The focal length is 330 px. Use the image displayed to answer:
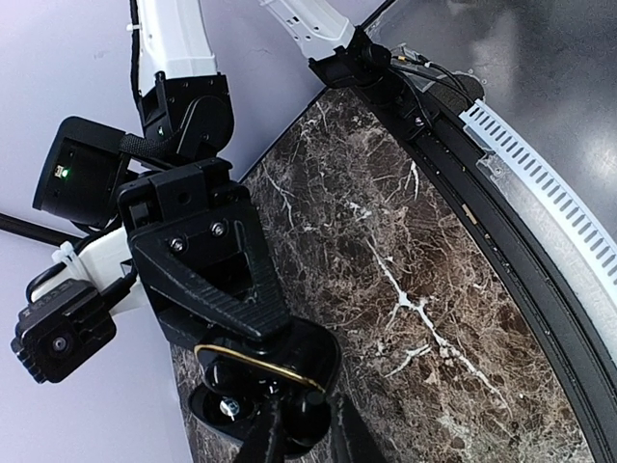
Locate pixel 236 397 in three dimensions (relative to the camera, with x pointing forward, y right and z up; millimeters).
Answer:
(108, -23, -59)

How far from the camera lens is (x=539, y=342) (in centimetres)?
26.5

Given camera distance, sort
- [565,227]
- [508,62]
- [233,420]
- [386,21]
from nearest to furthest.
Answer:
1. [233,420]
2. [565,227]
3. [508,62]
4. [386,21]

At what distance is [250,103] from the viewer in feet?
2.14

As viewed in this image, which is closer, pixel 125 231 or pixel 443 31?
pixel 125 231

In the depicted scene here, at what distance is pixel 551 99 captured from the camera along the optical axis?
0.30 meters

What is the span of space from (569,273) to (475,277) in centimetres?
10.8

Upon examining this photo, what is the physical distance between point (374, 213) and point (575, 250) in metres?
0.27

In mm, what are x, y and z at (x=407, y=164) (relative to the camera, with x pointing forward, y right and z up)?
(436, 148, 94)

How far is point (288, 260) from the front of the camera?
1.798 feet

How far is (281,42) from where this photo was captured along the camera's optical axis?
0.57m

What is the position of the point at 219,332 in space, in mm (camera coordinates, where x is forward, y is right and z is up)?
(117, -30, -37)

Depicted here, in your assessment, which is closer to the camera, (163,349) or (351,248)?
(351,248)

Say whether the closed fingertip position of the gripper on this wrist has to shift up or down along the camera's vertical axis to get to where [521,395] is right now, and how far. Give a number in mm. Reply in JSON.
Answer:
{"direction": "down", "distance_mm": 114}

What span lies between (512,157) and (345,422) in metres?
0.38

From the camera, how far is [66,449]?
1.447 ft

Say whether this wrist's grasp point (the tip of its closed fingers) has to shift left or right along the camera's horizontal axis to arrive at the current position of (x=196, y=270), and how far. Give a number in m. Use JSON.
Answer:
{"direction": "left", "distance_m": 0.051}

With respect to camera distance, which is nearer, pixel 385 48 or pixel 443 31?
pixel 385 48

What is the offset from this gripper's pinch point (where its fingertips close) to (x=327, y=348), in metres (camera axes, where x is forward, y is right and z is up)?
(0.019, 0.007, 0.013)

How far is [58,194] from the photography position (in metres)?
0.17

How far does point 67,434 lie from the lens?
46.5 centimetres

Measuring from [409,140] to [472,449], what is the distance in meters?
0.40

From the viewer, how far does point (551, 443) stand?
21.7 cm

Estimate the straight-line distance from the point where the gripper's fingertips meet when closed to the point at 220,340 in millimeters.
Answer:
41

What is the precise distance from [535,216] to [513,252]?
1.85 inches

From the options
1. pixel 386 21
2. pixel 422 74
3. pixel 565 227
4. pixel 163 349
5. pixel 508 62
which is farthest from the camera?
pixel 163 349

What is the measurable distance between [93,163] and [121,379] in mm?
661
